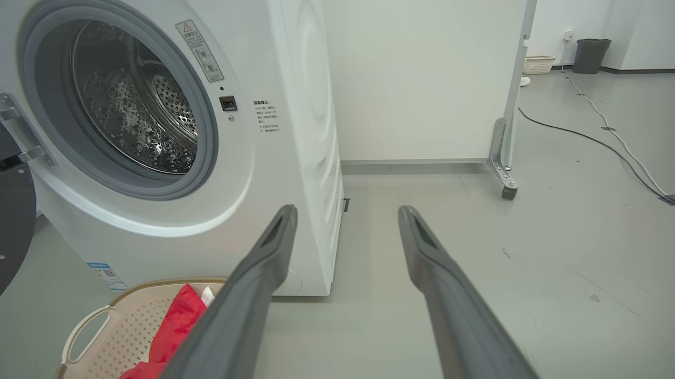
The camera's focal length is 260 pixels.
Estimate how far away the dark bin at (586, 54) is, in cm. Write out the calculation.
True size ≈ 22.2 cm
Endpoints: (575, 53), (603, 57)
Apparent size = √((603 - 575)² + (57 - 53)²) = 28 px
Distance from the camera = focal length · true size / apparent size = 260 · 22.2 / 28 = 206.1 cm
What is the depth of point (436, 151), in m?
0.941
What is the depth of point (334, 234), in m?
0.665
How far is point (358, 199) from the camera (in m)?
0.913
